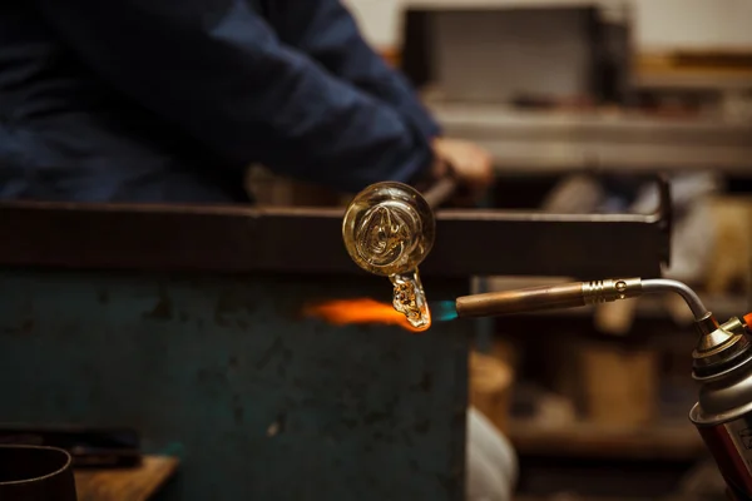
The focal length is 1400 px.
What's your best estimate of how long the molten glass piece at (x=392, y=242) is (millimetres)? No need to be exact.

121 millimeters

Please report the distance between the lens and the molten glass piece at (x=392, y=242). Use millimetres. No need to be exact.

1109 millimeters

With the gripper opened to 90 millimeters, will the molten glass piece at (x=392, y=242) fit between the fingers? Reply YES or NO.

YES

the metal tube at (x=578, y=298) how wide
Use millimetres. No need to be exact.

18 millimeters

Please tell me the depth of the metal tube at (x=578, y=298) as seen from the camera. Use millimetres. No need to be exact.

1096 millimeters

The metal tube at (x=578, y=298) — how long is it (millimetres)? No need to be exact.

189 millimeters

